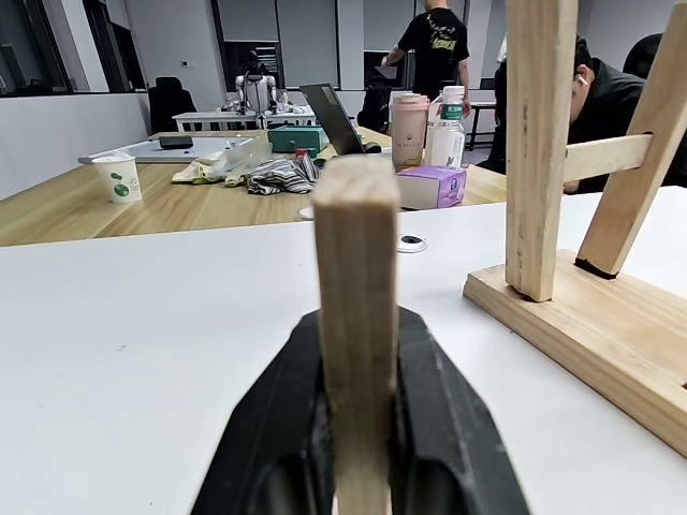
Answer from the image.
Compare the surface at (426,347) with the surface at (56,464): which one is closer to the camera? the surface at (426,347)
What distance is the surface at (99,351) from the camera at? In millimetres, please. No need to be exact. 259 millimeters
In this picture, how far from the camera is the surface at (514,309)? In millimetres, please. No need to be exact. 270 millimeters
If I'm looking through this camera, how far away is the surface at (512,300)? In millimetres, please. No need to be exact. 272 millimeters
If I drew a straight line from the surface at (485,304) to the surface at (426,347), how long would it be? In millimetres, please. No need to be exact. 252 millimeters
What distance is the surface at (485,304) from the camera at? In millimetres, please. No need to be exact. 298 millimeters
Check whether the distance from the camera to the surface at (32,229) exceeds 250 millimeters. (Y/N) Y
